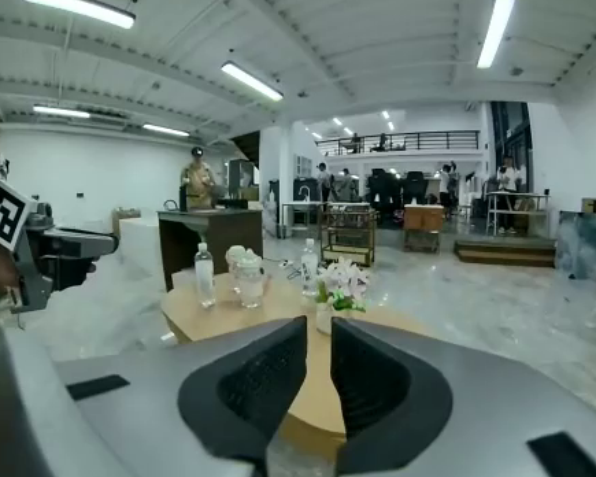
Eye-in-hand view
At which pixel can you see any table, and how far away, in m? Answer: column 200, row 313, 0.70 m
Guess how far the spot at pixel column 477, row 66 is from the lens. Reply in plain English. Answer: The camera sees the spot at pixel column 477, row 66 at a depth of 1.43 m.
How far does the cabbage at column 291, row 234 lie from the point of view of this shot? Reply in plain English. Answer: I can't see the cabbage here.
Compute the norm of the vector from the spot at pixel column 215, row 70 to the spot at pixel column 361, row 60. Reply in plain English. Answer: The distance from the spot at pixel column 215, row 70 to the spot at pixel column 361, row 60 is 2.25 m.
